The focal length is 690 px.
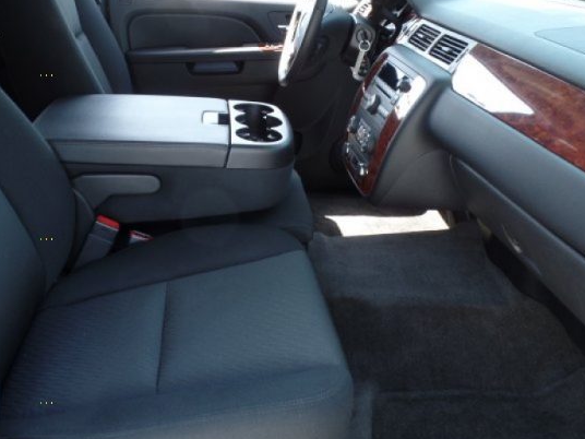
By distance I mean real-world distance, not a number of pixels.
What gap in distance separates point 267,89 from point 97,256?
126 centimetres

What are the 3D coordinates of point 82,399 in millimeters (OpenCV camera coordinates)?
(-301, 257, 988)

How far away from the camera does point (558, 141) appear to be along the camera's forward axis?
1136mm

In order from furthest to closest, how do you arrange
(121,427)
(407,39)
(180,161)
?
1. (407,39)
2. (180,161)
3. (121,427)

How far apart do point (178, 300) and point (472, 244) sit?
1057mm

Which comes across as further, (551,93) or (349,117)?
(349,117)

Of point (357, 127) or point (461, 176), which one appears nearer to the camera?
point (461, 176)

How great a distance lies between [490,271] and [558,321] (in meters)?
0.24

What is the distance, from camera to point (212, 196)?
1564mm

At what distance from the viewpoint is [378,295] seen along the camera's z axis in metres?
1.76

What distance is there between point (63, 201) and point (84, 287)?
0.64ft

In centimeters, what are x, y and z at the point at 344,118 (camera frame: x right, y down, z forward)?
(19, -37, 253)

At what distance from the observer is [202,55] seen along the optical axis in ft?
8.37

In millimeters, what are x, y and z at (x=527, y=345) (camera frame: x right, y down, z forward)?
(550, 294, 1665)

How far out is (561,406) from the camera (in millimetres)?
1570

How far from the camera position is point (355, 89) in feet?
8.17

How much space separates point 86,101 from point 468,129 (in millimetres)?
960

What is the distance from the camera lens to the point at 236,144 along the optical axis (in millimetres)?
1533

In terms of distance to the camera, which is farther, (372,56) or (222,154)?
(372,56)

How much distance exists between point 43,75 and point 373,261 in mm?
1033

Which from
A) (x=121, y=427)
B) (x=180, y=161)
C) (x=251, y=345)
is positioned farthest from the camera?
(x=180, y=161)

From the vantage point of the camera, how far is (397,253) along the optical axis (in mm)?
1977

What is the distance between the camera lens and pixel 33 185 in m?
1.26
